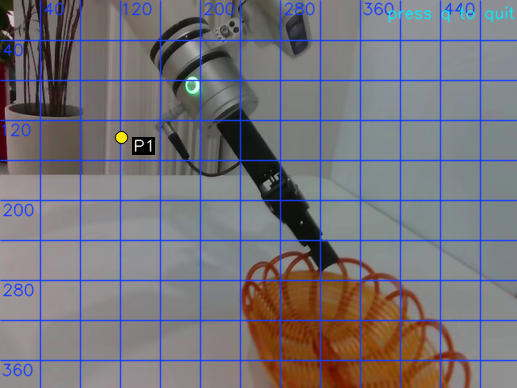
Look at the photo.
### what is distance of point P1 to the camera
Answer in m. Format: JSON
{"answer_m": 1.69}

